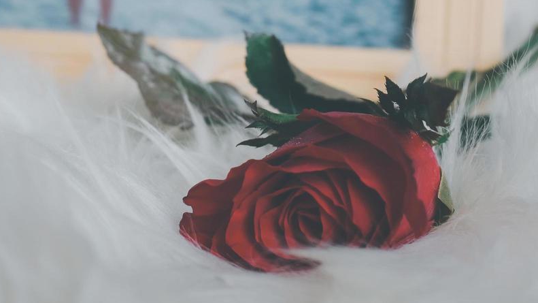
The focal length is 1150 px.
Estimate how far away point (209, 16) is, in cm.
34.5
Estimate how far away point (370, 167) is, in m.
0.226
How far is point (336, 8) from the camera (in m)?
0.344
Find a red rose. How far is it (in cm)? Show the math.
Location: (319, 193)
Endpoints: (179, 229), (436, 163)
Apparent size = √((436 - 179)² + (229 - 163)²) = 265 px
True size ≈ 5.3 cm
Depth = focal length × true size / apparent size = 1150 × 5.3 / 265 = 23.0 cm
